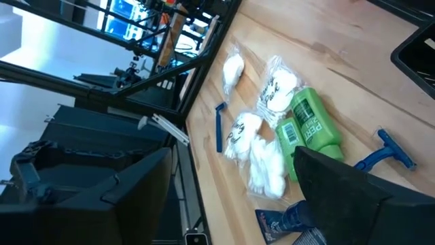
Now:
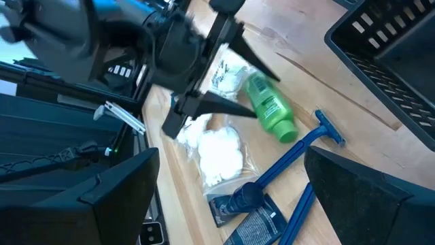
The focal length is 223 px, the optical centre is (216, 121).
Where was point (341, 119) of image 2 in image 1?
[410, 140]
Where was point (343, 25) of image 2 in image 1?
[413, 43]
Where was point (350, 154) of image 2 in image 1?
[423, 180]
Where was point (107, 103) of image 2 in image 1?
[154, 115]
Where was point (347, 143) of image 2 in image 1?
[420, 168]
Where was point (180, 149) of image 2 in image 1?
[226, 162]
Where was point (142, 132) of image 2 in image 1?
[186, 143]
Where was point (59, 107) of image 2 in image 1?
[108, 117]
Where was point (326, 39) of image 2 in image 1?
[393, 58]
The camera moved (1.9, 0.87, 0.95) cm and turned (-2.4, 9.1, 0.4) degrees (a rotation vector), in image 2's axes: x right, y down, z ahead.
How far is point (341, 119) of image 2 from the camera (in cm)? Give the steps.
Same point in image 1: (410, 140)
Lens distortion: small
Without the rotation = (410, 140) rotated by (2.4, -9.1, -0.4) degrees = (355, 128)
Parallax in x = 355 - 341 = 14 px
Pixels from centre = 355 - 216 = 139 px
Depth = (focal length · move right - pixels from centre · move ahead) / parallax = (223 · 1.9 - 139 · 0.95) / 14 = (423.7 - 132.05) / 14 = 291.65 / 14 = 20.8 cm
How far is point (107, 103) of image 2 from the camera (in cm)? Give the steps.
Same point in image 1: (154, 115)
Lens distortion: small
Without the rotation = (154, 115) rotated by (2.4, -9.1, -0.4) degrees = (113, 106)
Parallax in x = 113 - 107 = 6 px, too small to triangulate
Depth ≈ 66.0 cm
